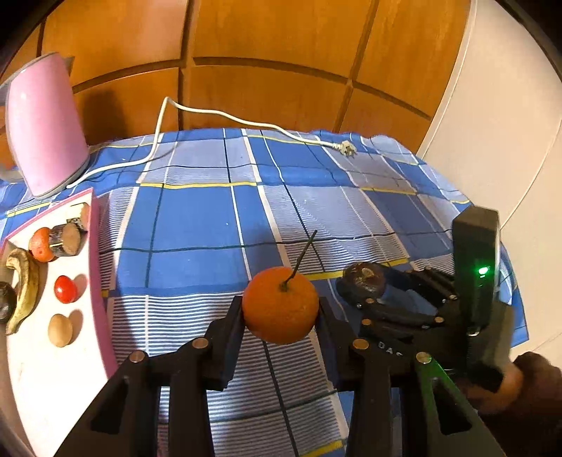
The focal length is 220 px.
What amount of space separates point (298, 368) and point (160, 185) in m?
0.266

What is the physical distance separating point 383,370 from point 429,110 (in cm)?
80.1

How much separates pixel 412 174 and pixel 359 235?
35.5 cm

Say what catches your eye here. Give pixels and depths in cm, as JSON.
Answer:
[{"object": "checked cloth", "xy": [197, 225], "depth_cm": 22.2}, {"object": "orange", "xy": [280, 305], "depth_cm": 9.7}]

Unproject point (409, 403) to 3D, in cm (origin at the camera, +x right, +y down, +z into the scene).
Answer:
(4.7, 5.7, 5.2)

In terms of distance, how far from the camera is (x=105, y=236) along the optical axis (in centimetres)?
17.8

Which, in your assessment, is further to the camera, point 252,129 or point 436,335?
point 252,129

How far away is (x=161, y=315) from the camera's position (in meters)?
0.149

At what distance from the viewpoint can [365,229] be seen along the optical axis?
27.6 cm

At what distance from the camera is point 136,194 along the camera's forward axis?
225mm

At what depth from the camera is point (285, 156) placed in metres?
0.359

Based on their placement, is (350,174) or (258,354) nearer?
(258,354)

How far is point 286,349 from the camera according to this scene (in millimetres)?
154

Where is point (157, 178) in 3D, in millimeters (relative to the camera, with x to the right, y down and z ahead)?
(-170, -93, 256)

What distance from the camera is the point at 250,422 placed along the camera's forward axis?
110 millimetres

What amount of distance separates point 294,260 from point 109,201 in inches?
9.55

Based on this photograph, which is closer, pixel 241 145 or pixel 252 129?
pixel 241 145

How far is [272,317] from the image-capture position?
3.76 inches
